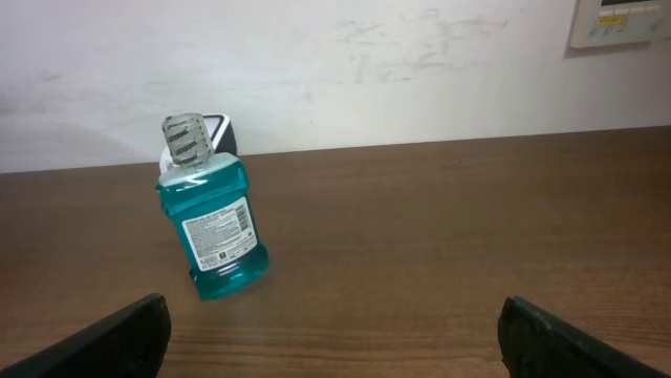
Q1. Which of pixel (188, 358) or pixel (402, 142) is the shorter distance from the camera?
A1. Pixel (188, 358).

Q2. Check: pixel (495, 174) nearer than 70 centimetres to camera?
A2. Yes.

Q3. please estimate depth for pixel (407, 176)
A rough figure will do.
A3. About 51 centimetres.

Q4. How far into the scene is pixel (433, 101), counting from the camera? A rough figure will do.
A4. About 58 centimetres.

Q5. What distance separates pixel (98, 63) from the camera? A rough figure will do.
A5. About 58 centimetres.

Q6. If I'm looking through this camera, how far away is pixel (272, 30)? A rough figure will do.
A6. About 54 centimetres.

